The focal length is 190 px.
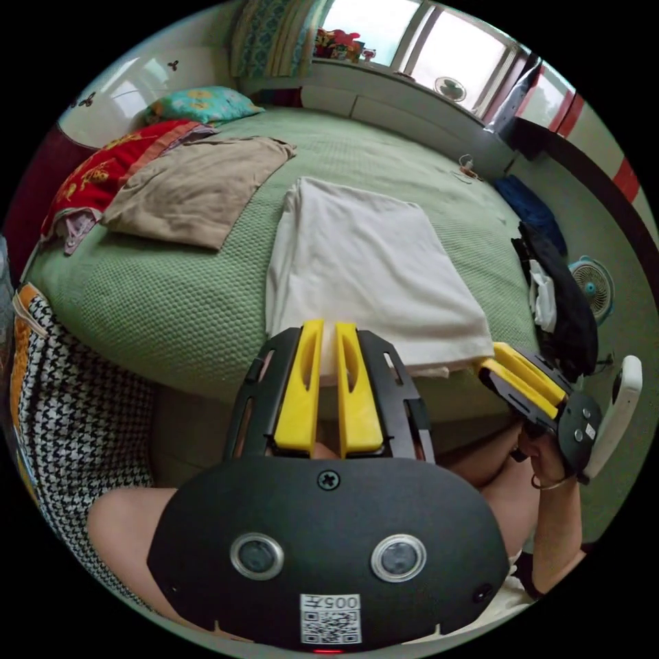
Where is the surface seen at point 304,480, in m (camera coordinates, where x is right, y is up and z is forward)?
(-0.008, -0.043, 0.047)

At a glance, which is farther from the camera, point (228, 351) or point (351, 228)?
point (351, 228)

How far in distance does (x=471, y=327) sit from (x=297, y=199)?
13.44 inches

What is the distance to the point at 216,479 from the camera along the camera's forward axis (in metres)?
0.043

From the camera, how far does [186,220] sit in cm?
22.1

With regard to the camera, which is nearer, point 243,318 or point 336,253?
point 243,318

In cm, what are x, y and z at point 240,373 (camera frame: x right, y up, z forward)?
(-11.3, -4.6, 21.7)

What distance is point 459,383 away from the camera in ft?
0.812

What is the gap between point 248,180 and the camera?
10.56 inches

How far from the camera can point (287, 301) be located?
0.722 ft

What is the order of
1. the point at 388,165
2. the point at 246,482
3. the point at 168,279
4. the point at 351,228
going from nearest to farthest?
the point at 246,482, the point at 168,279, the point at 351,228, the point at 388,165

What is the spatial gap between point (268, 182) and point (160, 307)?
0.992 feet

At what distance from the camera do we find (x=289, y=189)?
0.304 meters

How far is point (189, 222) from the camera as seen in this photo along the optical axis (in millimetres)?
222

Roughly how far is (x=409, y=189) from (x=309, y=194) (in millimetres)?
322

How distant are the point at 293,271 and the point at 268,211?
15.0 centimetres

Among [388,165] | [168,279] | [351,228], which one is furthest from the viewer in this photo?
[388,165]

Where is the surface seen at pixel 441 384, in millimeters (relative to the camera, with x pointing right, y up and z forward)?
(152, -69, 242)

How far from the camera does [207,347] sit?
21.0 cm

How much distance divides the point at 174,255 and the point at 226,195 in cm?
13.2

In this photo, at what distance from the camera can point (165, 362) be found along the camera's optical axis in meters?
0.201

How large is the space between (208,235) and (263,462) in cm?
31.3

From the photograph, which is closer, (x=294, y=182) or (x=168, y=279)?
(x=168, y=279)
